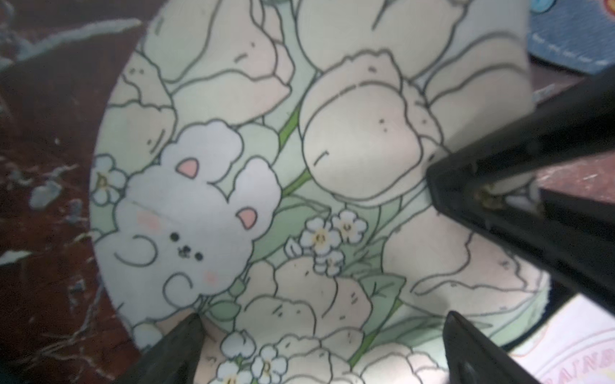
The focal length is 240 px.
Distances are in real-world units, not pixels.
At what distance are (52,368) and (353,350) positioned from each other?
12.5 cm

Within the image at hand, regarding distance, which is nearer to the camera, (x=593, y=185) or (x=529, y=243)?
(x=529, y=243)

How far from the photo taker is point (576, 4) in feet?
0.285

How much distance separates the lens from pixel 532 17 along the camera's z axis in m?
0.087

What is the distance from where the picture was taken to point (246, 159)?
0.305 feet

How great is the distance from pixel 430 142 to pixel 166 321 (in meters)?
0.125

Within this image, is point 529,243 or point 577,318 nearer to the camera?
point 529,243

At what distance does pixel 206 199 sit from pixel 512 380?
0.107 m

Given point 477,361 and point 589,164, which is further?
point 589,164

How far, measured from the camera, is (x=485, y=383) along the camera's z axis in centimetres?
7.1

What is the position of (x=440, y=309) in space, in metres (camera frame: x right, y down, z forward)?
(0.056, 0.046, 0.101)

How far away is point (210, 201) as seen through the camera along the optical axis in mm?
96

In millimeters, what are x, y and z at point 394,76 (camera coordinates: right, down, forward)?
(31, -39, 84)

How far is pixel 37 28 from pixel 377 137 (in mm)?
126

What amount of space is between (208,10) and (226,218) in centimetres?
7.0

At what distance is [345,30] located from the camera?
8.2cm

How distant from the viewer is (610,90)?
0.034 meters

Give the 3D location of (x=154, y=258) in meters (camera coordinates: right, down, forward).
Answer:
(-0.060, 0.024, 0.101)

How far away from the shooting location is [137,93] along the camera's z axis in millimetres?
92

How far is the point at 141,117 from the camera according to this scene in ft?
0.304
